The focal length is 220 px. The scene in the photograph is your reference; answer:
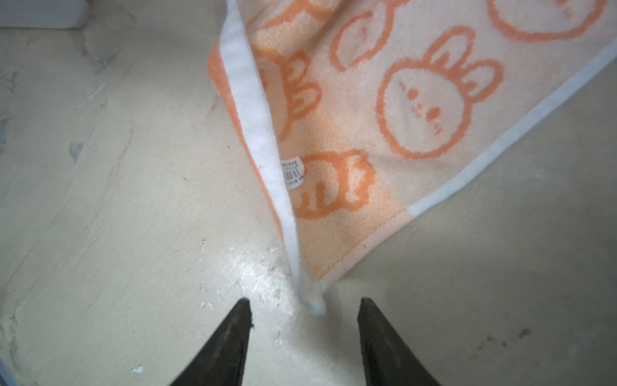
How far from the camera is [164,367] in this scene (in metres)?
0.14

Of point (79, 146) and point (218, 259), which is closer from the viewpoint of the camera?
point (218, 259)

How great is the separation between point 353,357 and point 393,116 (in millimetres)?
123

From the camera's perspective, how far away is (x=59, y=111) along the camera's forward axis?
0.626 ft

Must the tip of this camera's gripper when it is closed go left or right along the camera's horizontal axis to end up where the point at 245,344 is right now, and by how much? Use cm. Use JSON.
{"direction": "left", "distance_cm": 2.3}

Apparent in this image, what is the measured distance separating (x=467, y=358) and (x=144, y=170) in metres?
0.22

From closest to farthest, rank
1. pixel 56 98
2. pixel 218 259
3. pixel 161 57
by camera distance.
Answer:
pixel 218 259
pixel 161 57
pixel 56 98

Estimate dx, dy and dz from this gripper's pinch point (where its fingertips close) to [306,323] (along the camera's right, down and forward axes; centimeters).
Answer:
(0.2, 2.0, 2.8)

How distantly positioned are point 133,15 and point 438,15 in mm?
227

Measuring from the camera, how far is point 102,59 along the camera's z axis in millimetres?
183

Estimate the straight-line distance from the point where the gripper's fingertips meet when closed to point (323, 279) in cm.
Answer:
3.0

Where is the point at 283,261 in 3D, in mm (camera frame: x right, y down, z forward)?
(-13, 40, 129)

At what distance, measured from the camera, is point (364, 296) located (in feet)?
0.38

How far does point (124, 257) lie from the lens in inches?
6.26

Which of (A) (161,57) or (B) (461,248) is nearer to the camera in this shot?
(B) (461,248)

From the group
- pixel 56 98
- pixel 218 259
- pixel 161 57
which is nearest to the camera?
pixel 218 259

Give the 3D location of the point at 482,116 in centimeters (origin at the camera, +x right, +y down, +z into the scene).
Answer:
(8.9, -3.4, 10.9)

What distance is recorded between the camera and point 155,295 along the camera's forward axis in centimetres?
15.0

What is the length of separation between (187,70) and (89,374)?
21.9 cm

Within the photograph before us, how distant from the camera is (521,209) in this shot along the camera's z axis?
102 millimetres

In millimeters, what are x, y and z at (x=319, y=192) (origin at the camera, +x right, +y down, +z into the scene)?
(9, 1, 127)

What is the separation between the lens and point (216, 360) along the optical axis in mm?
63

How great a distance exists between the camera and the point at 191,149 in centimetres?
15.3

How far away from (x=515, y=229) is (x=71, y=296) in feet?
0.97

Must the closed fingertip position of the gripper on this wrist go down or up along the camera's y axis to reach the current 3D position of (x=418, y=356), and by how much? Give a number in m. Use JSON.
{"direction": "down", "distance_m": 0.027}

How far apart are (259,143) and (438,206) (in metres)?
0.09

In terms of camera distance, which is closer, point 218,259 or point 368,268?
point 368,268
